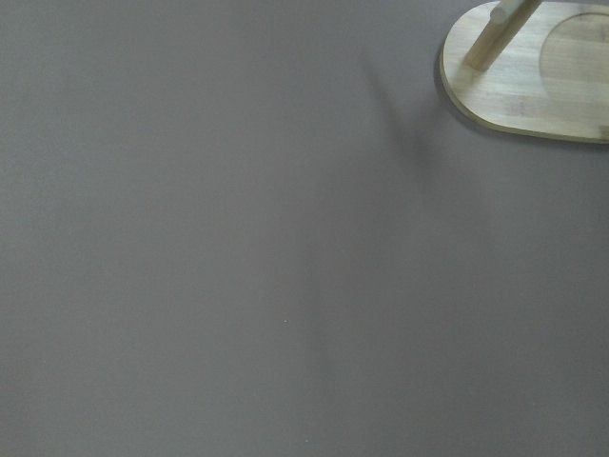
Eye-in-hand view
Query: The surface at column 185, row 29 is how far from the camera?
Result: Maybe 0.409m.
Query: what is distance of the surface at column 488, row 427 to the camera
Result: The camera is 0.359m from the surface at column 488, row 427.
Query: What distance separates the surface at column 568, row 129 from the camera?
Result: That's 0.396m.
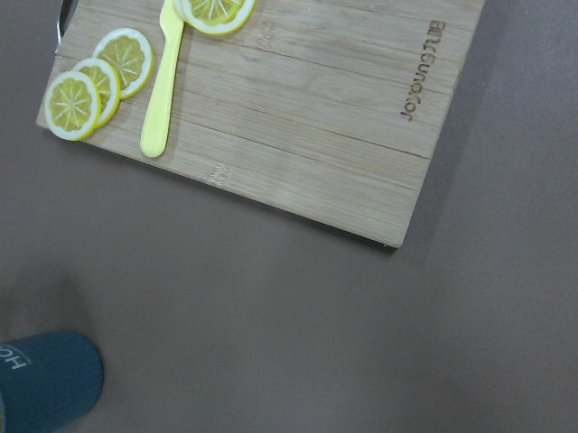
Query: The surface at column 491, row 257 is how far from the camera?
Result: Maybe 0.280m.
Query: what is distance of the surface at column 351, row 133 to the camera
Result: The camera is 0.292m from the surface at column 351, row 133.
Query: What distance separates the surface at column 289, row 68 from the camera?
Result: That's 0.307m.
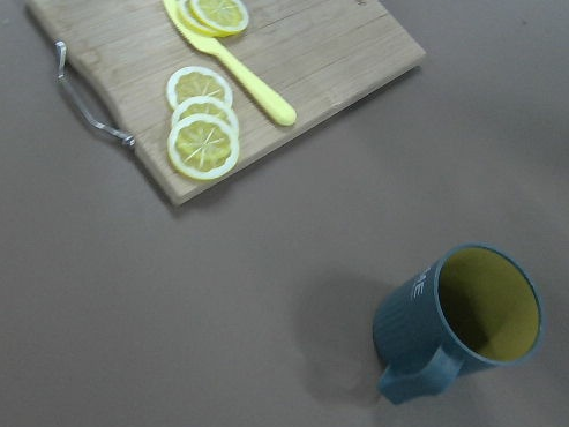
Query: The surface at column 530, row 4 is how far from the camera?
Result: Maybe 0.713m.
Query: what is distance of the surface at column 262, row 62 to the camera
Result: The camera is 0.497m from the surface at column 262, row 62.
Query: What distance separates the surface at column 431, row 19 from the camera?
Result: That's 0.632m.
